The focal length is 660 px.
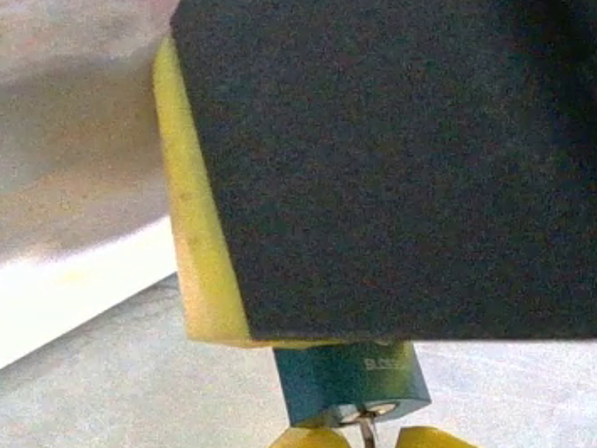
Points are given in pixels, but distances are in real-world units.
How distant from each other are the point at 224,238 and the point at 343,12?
0.03m

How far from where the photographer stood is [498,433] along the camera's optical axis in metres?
0.16

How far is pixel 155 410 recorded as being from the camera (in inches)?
5.71

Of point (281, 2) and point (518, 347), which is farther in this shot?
point (518, 347)

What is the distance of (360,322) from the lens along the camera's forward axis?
0.06 metres

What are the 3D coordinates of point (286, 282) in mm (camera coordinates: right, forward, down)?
(-1, 61, 5)

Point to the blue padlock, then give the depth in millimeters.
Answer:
(348,381), 86 millimeters

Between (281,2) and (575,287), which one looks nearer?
(575,287)

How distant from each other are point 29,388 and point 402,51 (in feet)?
0.39

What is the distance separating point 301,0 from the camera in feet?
0.20

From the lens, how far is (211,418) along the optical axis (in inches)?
5.80

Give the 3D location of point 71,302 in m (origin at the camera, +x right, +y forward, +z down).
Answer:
(-0.048, 0.148, 0.017)

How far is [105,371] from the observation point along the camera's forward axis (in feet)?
0.48

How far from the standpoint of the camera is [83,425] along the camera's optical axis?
140mm

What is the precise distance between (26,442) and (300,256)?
10.1 cm

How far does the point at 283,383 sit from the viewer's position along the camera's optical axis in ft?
0.30

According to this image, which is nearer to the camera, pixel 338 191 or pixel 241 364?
pixel 338 191
